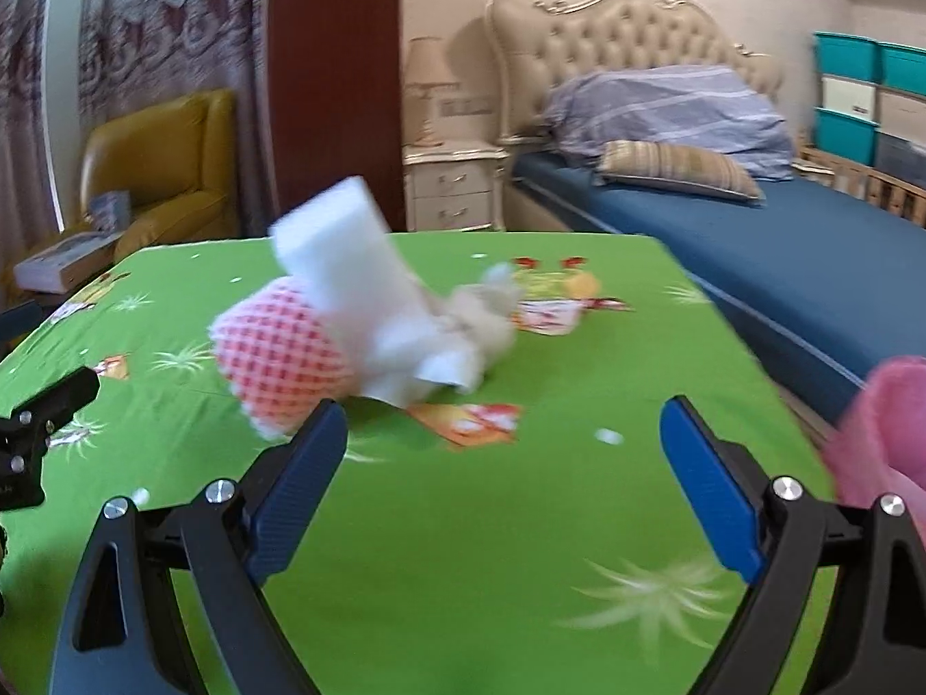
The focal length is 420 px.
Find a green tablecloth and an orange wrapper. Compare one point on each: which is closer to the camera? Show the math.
Green tablecloth: pixel (506, 557), depth ~ 15.6 cm
Orange wrapper: pixel (476, 422), depth ~ 23.1 cm
Comparison: 15.6 < 23.1
Closer to the camera: green tablecloth
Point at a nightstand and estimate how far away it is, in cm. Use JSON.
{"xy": [451, 187], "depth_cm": 166.6}
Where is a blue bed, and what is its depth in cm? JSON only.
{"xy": [814, 263], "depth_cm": 76.1}
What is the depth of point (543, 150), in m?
1.912
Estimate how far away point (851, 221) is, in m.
1.126
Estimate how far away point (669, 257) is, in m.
0.442
